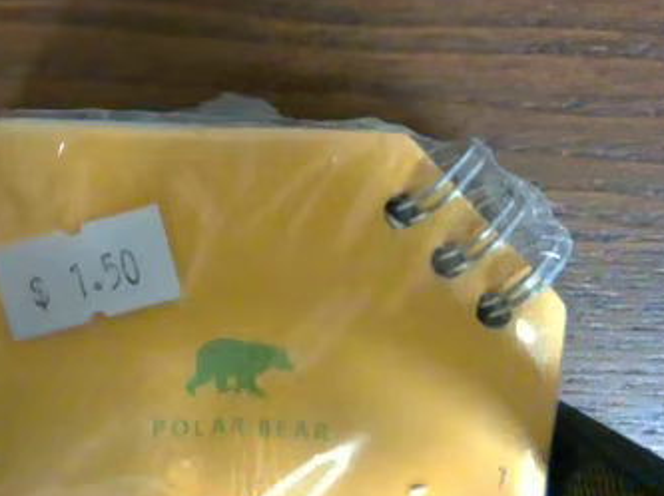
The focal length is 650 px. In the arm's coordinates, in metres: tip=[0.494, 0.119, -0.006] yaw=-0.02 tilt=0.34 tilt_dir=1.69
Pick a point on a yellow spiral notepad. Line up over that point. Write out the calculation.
Yellow spiral notepad: at (246, 317)
Where the gripper would land: (238, 435)
Error right in the picture ≈ 0.002 m
Error up in the picture ≈ 0.023 m
Picture right, in the arm's axes = (cos(yaw), sin(yaw)) = (cos(-0.02), sin(-0.02)) = (1.000, -0.020)
Picture up, in the arm's axes = (-sin(yaw), cos(yaw)) = (0.020, 1.000)
Move = error right * picture right + error up * picture up = 0.002 * (1.000, -0.020) + 0.023 * (0.020, 1.000) = (0.002, 0.023) m
New position = tip + move = (0.494, 0.119) + (0.002, 0.023) = (0.496, 0.142) m
Distance to move = sqrt(0.002^2 + 0.023^2) = 0.023 m
Already lined up (within 0.02 m)? 0.023 >= 0.02, so no
